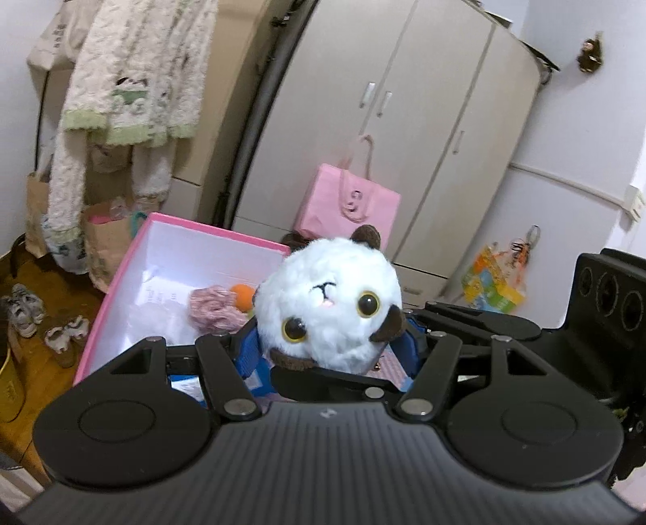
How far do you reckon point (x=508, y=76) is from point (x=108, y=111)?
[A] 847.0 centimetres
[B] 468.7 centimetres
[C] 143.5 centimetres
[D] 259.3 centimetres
C
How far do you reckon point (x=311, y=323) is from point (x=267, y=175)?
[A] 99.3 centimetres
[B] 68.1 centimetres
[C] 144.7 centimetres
A
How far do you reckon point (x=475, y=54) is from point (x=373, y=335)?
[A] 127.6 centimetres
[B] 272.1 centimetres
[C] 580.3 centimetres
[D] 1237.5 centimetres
A
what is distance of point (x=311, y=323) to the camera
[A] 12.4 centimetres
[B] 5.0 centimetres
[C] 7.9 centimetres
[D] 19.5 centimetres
A
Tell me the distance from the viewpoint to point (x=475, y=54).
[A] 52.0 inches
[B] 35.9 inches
B
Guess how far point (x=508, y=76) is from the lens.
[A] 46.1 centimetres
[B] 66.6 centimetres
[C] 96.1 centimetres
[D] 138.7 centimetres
C
